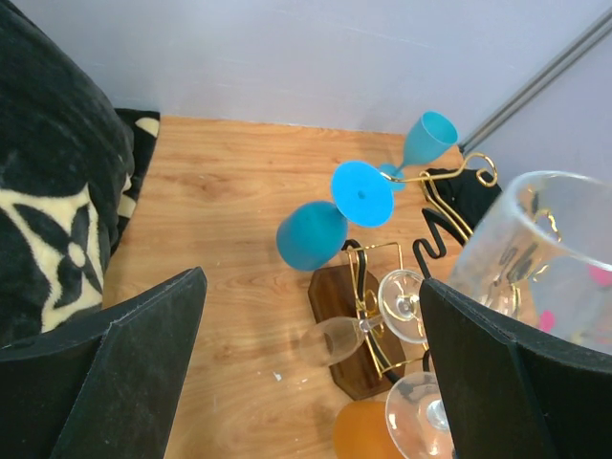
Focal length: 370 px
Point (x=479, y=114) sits 927 mm from the camera.
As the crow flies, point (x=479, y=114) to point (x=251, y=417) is 854 mm.
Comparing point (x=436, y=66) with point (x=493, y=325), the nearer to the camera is point (x=493, y=325).
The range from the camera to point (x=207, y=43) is 562 mm.
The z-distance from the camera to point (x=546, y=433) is 68 mm.
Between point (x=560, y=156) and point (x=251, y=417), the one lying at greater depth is point (x=560, y=156).
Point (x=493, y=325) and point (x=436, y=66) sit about 762 mm from each other.
